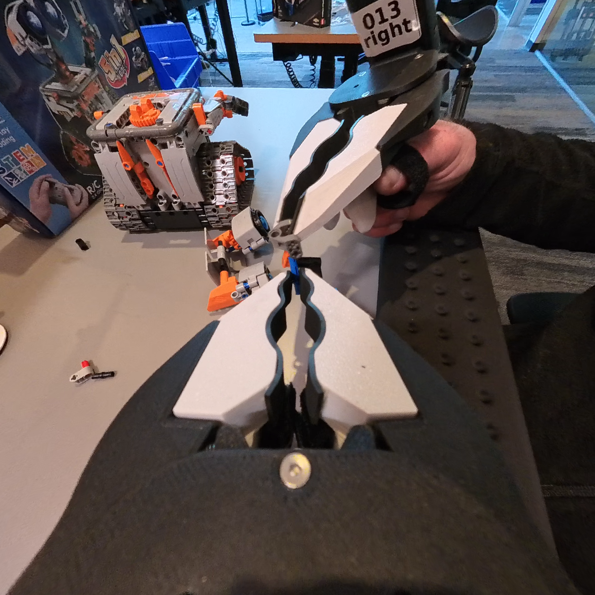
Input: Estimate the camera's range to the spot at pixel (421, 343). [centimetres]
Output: 19.6 centimetres
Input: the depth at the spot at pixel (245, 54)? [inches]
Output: 122.6 inches
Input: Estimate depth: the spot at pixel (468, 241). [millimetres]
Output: 253 millimetres
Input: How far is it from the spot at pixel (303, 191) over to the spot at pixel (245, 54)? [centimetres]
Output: 424.7 centimetres
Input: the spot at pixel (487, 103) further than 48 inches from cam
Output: yes
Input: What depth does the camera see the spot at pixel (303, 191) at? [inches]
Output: 6.0 inches
